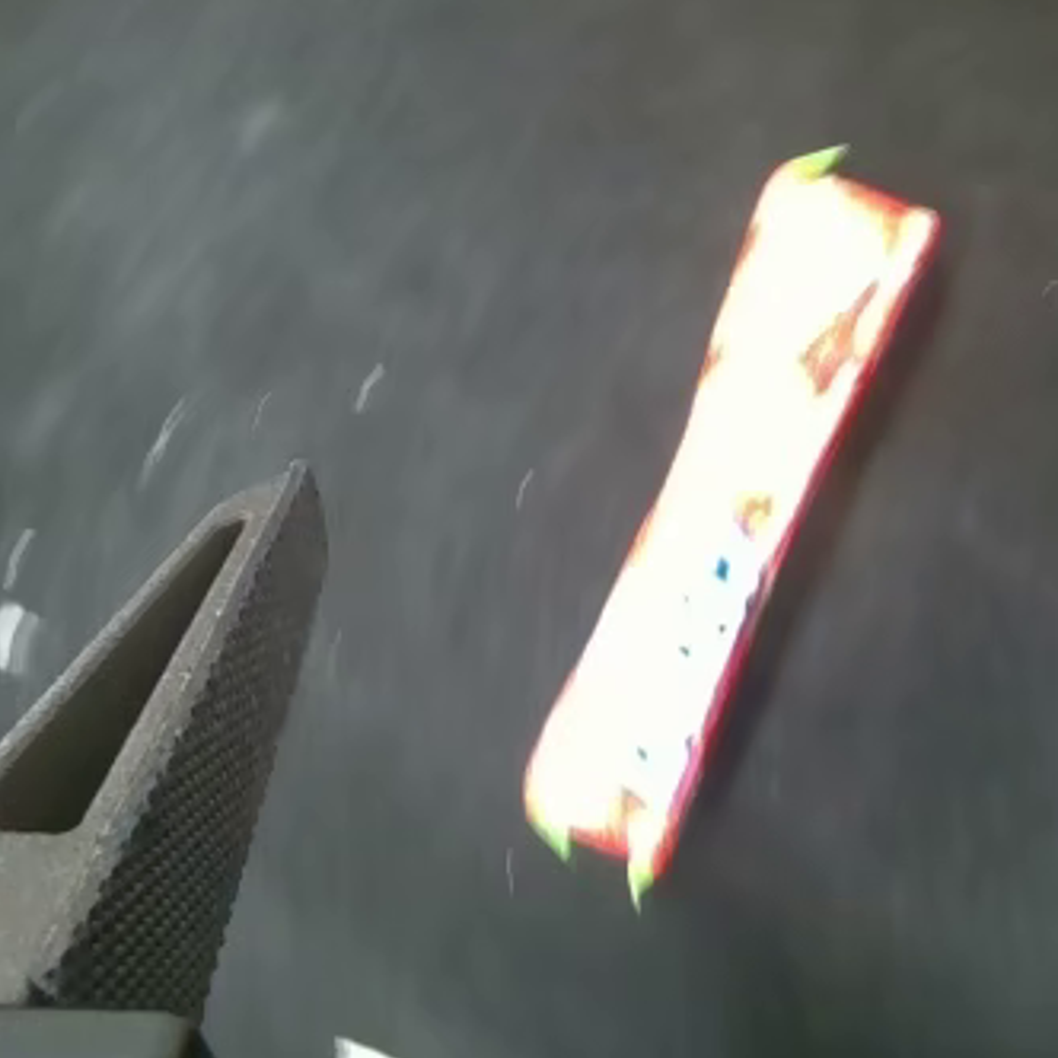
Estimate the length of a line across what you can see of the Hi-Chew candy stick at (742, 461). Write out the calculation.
True size ≈ 12.9 cm
Opposite edges: (580, 840), (861, 187)
Apparent size = sqrt((861 - 580)^2 + (840 - 187)^2) = 711 px
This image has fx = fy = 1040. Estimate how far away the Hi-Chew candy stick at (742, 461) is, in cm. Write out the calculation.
Distance = focal length * true size / apparent size = 1040 * 12.9 / 711 = 18.9 cm
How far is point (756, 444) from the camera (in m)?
0.182
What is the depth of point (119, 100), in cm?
22.0
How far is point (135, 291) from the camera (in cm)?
22.4
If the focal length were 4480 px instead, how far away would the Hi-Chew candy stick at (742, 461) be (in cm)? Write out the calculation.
Distance = focal length * true size / apparent size = 4480 * 12.9 / 711 = 81.3 cm
